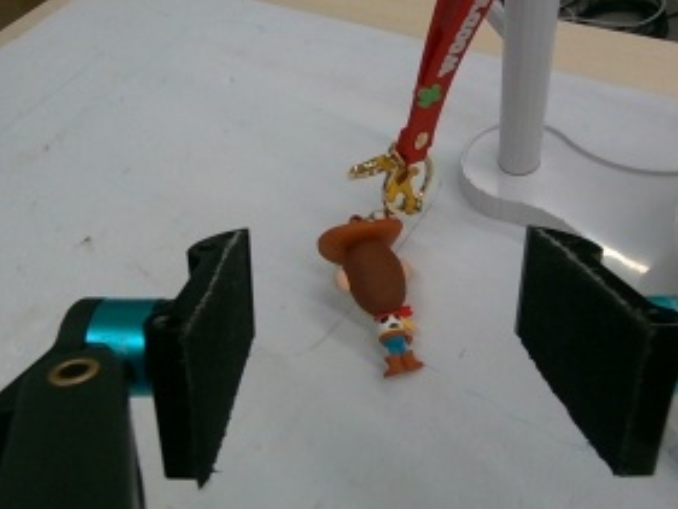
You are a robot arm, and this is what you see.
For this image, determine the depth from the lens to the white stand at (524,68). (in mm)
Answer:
About 215 millimetres
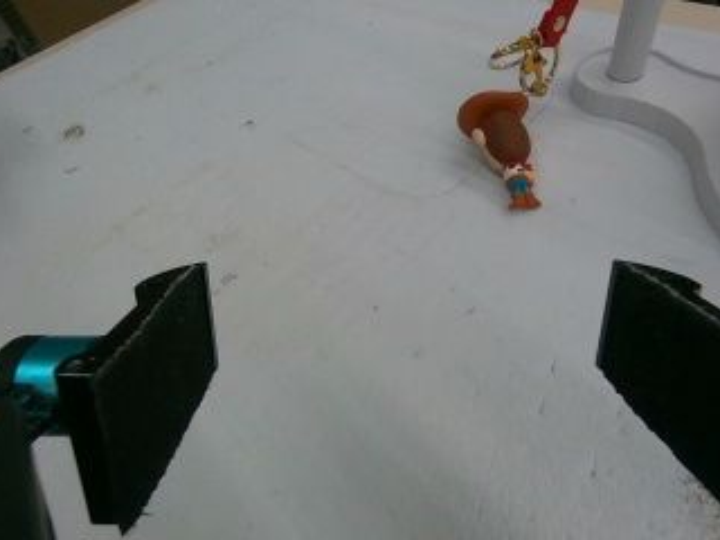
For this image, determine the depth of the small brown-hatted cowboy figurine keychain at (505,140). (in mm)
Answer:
About 260 millimetres
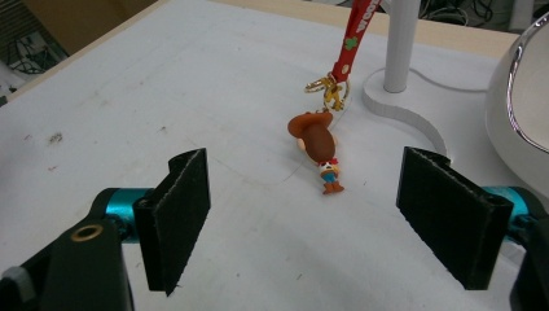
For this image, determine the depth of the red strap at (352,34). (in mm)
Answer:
About 200 millimetres
